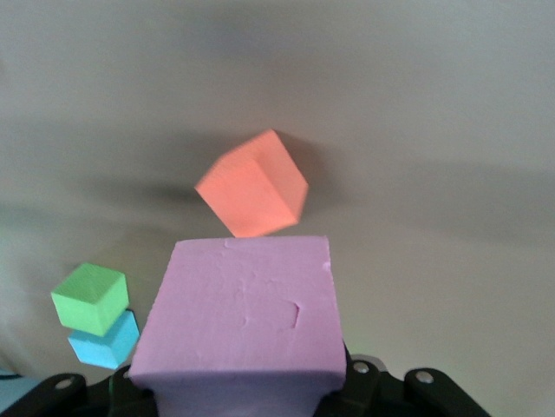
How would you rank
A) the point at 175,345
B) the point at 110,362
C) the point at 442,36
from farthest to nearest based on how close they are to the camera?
the point at 110,362
the point at 442,36
the point at 175,345

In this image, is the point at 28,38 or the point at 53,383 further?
the point at 28,38

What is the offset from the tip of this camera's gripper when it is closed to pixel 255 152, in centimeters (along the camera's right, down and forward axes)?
(-0.7, -10.2, 8.7)

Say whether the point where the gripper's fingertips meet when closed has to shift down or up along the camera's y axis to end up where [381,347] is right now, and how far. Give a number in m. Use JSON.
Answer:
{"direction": "down", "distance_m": 0.113}

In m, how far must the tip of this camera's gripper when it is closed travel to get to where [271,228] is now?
0.12

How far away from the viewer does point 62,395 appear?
0.10 meters

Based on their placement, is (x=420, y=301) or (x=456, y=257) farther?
(x=420, y=301)

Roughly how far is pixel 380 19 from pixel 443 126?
0.09m

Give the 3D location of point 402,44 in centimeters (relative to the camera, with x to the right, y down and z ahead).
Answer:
(8.6, -11.5, 23.1)

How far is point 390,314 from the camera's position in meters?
0.38

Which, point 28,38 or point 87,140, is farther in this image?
point 87,140

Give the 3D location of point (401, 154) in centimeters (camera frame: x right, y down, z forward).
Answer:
(10.0, -4.6, 27.6)

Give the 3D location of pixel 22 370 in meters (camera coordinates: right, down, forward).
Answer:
(-0.554, 0.345, 0.717)

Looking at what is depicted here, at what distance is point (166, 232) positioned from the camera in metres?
0.39

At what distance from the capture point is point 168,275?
12.5 cm

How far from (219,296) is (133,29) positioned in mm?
249

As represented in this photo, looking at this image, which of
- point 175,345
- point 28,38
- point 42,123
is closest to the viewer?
point 175,345

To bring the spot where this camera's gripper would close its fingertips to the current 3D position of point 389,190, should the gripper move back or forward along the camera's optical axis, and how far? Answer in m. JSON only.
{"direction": "forward", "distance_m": 0.132}

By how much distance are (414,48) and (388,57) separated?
0.02 metres

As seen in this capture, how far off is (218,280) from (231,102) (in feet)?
0.65

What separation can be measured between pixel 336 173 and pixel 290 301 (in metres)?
0.20

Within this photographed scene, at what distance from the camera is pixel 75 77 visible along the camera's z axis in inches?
11.77

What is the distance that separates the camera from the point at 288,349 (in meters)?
0.10

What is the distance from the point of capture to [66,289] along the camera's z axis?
0.41 m

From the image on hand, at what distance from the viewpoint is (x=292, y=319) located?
0.11 m

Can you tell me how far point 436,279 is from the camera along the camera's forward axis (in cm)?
34.0

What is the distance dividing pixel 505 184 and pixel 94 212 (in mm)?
422
